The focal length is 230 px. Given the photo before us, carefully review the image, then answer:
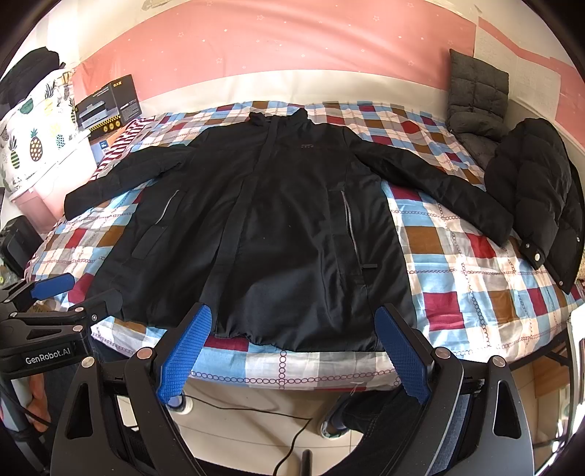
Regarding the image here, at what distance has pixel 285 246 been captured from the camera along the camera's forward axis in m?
0.279

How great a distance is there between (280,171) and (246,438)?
0.704 m

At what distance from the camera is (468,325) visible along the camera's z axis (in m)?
0.243

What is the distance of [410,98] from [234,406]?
52.89 inches

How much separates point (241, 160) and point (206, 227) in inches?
8.72

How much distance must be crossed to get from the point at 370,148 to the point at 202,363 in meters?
0.560

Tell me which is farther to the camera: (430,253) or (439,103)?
(439,103)

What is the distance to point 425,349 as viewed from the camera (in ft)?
0.229

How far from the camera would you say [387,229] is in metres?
0.335

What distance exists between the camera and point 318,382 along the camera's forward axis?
237 mm

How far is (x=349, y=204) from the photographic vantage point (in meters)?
0.367

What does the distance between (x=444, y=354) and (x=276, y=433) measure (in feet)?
2.135

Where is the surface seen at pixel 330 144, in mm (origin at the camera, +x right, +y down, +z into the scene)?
(99, -256, 518)

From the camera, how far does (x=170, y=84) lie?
740 mm

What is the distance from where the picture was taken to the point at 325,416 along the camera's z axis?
0.492m

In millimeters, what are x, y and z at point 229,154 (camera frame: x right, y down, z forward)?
(-140, -211, 469)

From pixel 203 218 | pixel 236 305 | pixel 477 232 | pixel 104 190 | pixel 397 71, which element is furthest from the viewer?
pixel 397 71

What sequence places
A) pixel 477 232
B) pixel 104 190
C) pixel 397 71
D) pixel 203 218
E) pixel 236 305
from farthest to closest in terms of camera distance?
pixel 397 71 > pixel 104 190 > pixel 477 232 > pixel 203 218 > pixel 236 305

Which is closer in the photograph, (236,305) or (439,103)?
(236,305)

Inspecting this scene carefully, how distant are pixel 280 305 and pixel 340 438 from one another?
534 millimetres

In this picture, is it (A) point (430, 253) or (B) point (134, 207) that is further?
(B) point (134, 207)

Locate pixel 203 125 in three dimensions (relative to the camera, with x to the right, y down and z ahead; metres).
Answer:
(-0.326, -0.457, 0.713)

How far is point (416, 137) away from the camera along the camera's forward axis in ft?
2.164
